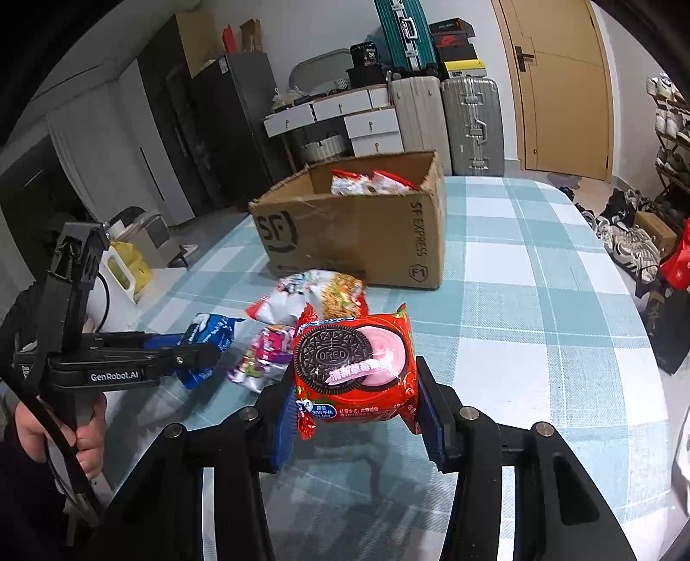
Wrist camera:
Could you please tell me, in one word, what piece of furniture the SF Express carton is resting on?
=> Table
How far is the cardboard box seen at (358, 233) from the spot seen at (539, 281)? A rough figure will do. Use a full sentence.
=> Measured point to point, the cardboard box seen at (358, 233) and the spot seen at (539, 281) are 7 inches apart.
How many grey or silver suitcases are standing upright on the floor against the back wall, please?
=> There are two suitcases standing there.
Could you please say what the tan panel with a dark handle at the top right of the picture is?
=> It is a closed wooden door.
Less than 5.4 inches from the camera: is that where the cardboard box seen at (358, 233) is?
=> no
